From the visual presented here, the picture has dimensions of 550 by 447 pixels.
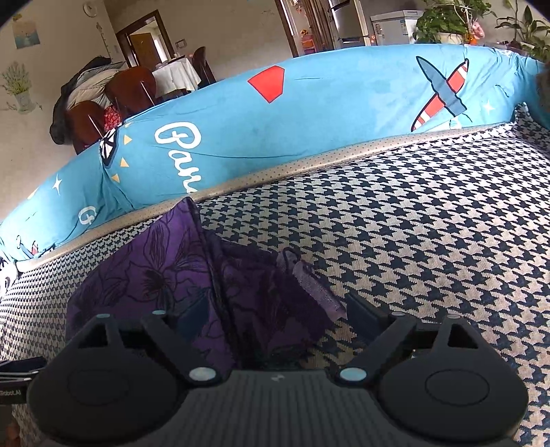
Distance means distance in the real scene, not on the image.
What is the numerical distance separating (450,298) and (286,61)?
16.32 inches

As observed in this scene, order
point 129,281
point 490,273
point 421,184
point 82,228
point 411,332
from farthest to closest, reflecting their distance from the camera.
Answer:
point 82,228, point 421,184, point 129,281, point 490,273, point 411,332

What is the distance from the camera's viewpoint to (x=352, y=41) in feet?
5.66

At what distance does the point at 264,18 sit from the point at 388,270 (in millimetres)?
4216

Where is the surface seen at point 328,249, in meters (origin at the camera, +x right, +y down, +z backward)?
(0.054, 0.010, -0.265)

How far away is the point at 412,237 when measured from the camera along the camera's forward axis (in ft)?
0.78

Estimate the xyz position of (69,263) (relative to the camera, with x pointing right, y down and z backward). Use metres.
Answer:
(-0.457, 0.053, -0.428)

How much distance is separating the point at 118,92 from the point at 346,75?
1.59 meters

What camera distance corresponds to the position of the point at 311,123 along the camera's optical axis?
37.8cm

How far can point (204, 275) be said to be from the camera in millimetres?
246

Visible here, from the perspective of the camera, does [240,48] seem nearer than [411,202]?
No

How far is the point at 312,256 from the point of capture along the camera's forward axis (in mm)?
265

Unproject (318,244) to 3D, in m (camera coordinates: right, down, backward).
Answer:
(0.045, 0.006, -0.273)

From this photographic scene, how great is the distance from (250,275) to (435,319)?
16.8cm

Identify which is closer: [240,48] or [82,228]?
[82,228]

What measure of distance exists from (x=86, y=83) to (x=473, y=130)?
1877 millimetres

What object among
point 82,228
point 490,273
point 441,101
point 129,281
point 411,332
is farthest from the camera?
point 82,228

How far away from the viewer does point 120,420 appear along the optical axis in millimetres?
35

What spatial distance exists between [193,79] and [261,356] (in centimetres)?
197.8

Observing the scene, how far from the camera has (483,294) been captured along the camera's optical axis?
6.62 inches

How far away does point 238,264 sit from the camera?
0.810 feet

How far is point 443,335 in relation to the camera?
0.07 metres

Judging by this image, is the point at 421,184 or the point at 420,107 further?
the point at 420,107
